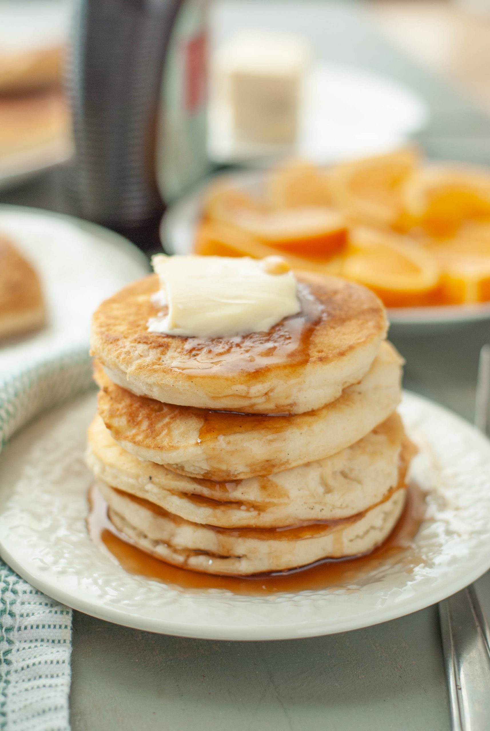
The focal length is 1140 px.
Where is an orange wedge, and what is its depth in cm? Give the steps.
Pixel: (253, 248)
Edge pixels: (197, 234), (341, 269)
Size in the image = √((341 − 197)² + (269 − 234)²) = 148 px
Physical size ≈ 7.4 cm
Distance from the camera = focal length × physical size ÷ size in the image = 1140 × 7.4 ÷ 148 = 57.0 cm
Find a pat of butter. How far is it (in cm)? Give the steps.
Pixel: (222, 295)
Edge pixels: (152, 298), (295, 292)
Size in the image = √((295 − 152)² + (298 − 292)²) = 143 px
Physical size ≈ 4.7 cm
Distance from the camera = focal length × physical size ÷ size in the image = 1140 × 4.7 ÷ 143 = 37.5 cm
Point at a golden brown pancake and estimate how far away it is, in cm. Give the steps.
Pixel: (261, 494)
Edge pixels: (96, 479), (397, 481)
Size in the image = √((397 − 96)² + (481 − 479)²) = 301 px
Physical size ≈ 9.8 cm
Distance from the camera = focal length × physical size ÷ size in the image = 1140 × 9.8 ÷ 301 = 37.1 cm
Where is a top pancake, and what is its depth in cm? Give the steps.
Pixel: (245, 359)
Edge pixels: (98, 357), (379, 346)
Size in the image = √((379 − 98)² + (357 − 346)²) = 281 px
Physical size ≈ 8.9 cm
Distance from the camera = focal length × physical size ÷ size in the image = 1140 × 8.9 ÷ 281 = 36.1 cm
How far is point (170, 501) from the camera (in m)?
0.368
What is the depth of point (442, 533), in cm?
38.0
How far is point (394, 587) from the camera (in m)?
0.351
